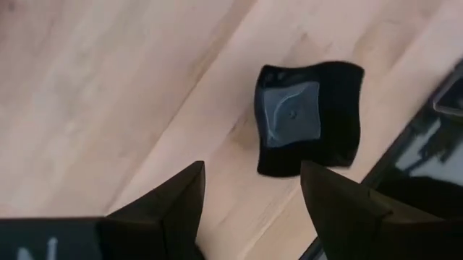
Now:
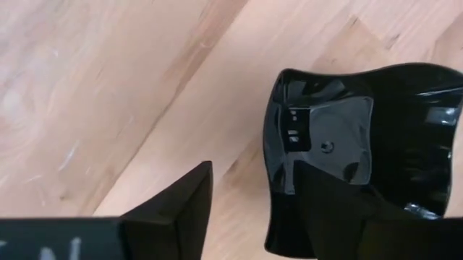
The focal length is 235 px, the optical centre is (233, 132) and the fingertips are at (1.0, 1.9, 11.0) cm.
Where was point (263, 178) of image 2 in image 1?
[255, 135]
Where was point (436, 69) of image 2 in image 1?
[349, 65]
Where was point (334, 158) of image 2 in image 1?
[297, 121]
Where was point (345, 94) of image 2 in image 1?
[302, 80]
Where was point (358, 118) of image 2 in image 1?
[311, 96]
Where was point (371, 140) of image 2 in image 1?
[319, 109]
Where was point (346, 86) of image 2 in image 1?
[303, 75]
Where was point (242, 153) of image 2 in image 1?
[239, 119]
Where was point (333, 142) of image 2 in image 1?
[295, 111]
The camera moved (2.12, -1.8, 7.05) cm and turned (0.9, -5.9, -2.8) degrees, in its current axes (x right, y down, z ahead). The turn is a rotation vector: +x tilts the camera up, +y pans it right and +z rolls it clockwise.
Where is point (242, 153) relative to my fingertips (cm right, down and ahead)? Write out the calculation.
Same point in image 1: (239, 119)
Lens distortion: small
Without the rotation = (239, 119) rotated by (-0.9, 5.9, 2.8) degrees = (264, 124)
Parallax in y = 124 - 153 = -29 px
Pixels from centre = 124 - 132 = -8 px
Depth = (focal length * move down - pixels from centre * move ahead) / parallax = (235 * (-1.8) - (-8) * 7.05) / (-29) = (-423 - (-56.4)) / (-29) = -366.6 / (-29) = 12.6 cm
Right of the camera = (x - centre x) * depth / focal length = (242 - 233) * 12.6 / 235 = 0.5 cm
Down from the camera = (y - centre y) * depth / focal length = (153 - 132) * 12.6 / 235 = 1.1 cm
From the fingertips = (right, down, depth) - fingertips = (0.5, 1.1, 12.6) - (1.0, 1.9, 11.0) = (-0.5, -0.8, 1.6) cm
Between the fingers? no
